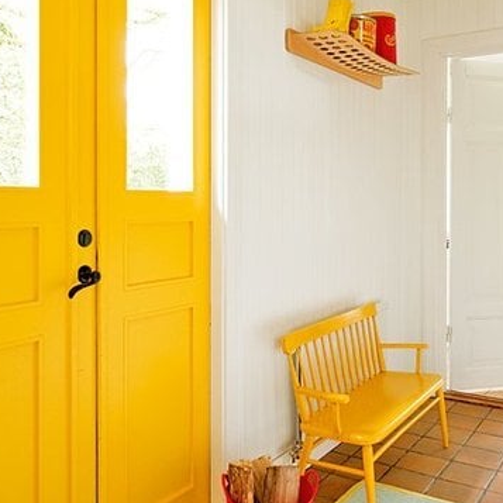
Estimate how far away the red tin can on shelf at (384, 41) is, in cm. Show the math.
Edge pixels: (386, 11), (389, 62)
Actual size ≈ 24.8 cm
Size in pixels = √((389 − 386)² + (62 − 11)²) = 51 px
Focal length ≈ 610 px
Distance = focal length × actual size ÷ size in pixels = 610 × 24.8 ÷ 51 = 296.6 cm
